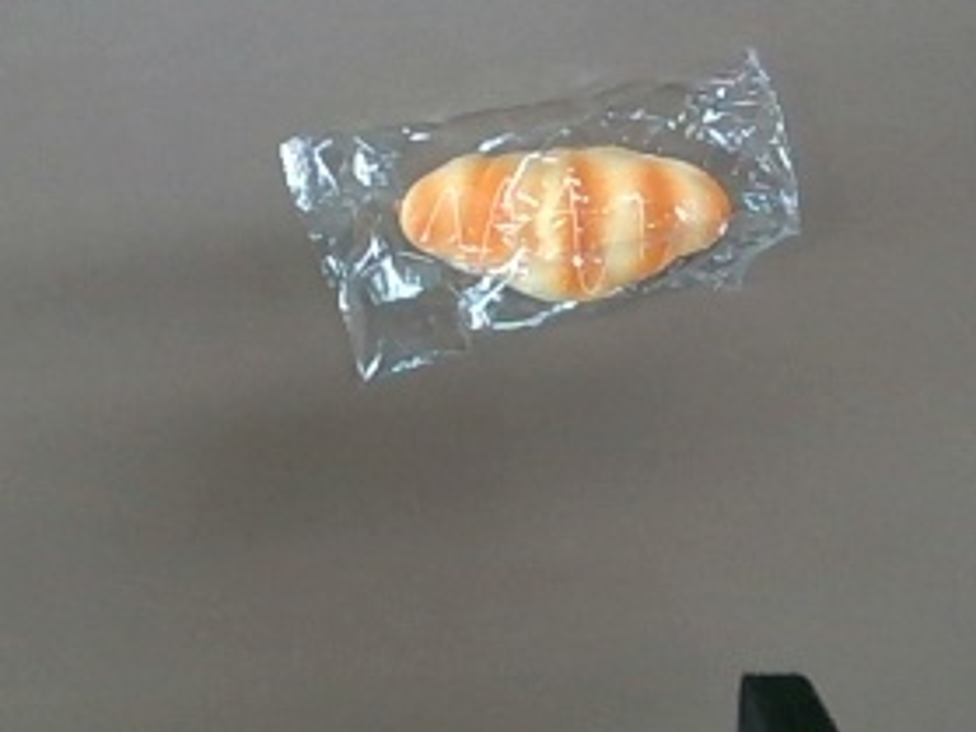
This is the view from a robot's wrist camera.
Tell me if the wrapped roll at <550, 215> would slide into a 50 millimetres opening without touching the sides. no
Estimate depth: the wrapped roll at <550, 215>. 21.7 inches
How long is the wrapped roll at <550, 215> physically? 5.3 inches
